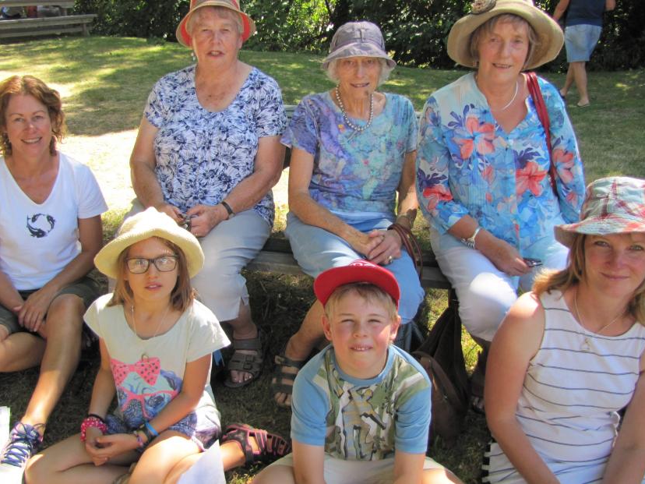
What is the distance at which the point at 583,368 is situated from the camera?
2.41 m

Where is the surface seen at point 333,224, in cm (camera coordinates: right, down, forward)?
(5, -8, 325)

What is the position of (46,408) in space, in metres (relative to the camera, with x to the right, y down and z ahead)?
(-1.18, 0.71, 2.88)

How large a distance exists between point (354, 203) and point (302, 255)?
396 mm

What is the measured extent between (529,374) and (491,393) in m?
0.15

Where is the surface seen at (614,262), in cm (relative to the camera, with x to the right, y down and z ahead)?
(96, 7, 226)

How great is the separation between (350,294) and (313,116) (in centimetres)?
140

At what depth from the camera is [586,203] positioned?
2.40 meters

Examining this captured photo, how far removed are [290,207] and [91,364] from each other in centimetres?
129

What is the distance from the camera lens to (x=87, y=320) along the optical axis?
2783 millimetres

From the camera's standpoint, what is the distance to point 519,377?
94.9 inches

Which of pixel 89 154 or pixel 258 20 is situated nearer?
pixel 89 154

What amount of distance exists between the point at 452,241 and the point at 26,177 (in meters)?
2.10

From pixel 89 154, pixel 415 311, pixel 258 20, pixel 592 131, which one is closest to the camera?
pixel 415 311

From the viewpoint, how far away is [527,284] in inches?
124

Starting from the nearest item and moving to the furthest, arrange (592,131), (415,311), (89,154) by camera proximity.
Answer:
(415,311) < (89,154) < (592,131)

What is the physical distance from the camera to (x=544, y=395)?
8.05ft

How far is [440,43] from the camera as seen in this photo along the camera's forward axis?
1240 centimetres

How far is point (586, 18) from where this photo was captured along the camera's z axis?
340 inches

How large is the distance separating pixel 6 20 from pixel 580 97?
10.7 m

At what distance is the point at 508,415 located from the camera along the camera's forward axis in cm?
243

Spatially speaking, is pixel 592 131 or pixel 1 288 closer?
pixel 1 288

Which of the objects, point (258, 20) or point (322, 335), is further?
point (258, 20)
